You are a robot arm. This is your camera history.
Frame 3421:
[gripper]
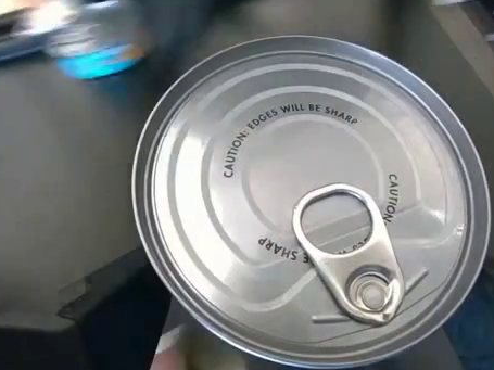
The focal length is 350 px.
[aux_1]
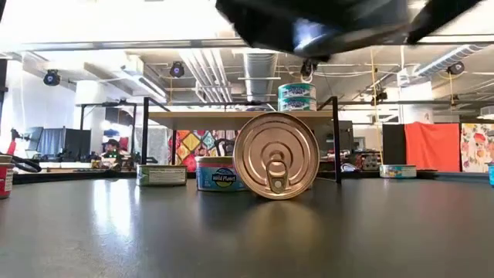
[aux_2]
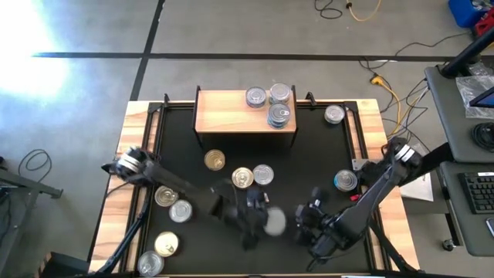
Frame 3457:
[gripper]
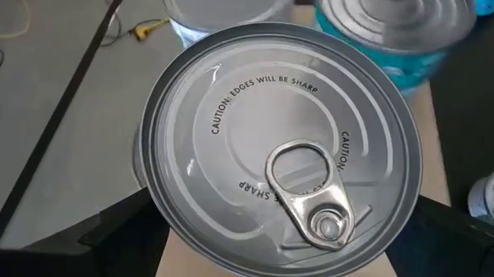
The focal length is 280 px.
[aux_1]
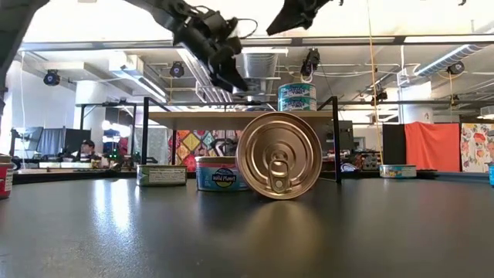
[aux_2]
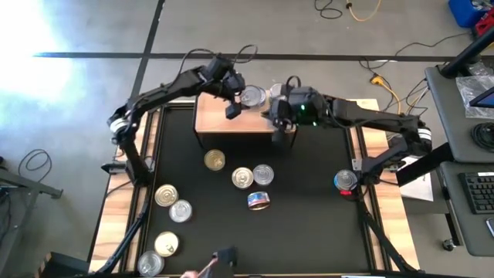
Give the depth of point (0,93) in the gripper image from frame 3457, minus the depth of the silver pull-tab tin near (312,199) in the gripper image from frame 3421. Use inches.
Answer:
51.4 inches.
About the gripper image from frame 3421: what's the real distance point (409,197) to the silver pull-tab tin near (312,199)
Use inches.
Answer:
About 0.9 inches.
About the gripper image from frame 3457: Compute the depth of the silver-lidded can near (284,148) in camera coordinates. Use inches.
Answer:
About 3.2 inches.
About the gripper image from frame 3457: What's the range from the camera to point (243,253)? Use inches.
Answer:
About 2.9 inches.
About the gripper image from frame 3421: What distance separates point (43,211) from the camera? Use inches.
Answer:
About 12.0 inches.
